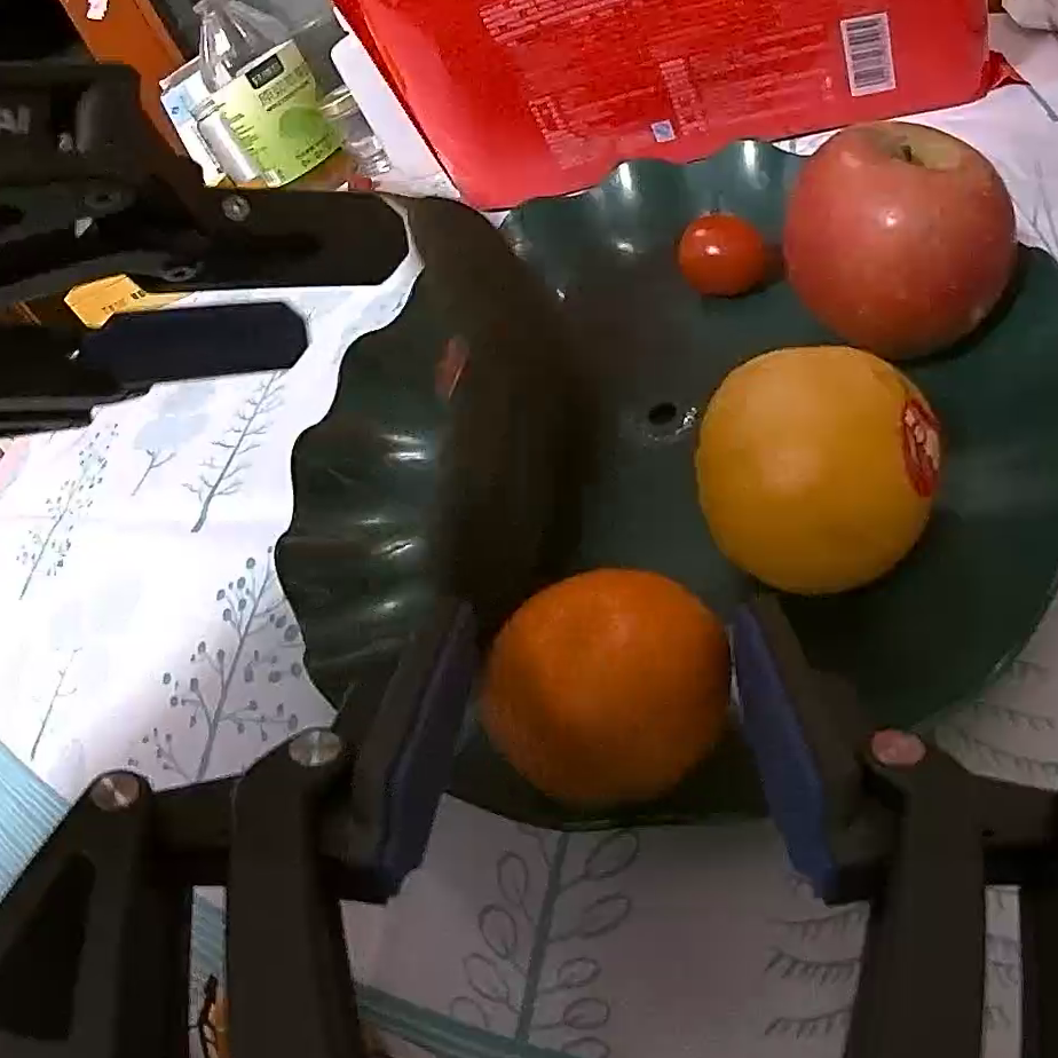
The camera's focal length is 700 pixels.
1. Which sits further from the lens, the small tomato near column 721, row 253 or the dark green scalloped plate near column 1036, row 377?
That would be the small tomato.
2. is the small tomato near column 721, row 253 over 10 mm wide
Yep
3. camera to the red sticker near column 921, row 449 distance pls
128 mm from the camera.
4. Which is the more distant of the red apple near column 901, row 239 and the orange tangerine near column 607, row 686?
The red apple is the farther one.
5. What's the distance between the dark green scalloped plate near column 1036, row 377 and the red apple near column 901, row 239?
My estimate is 51 mm.
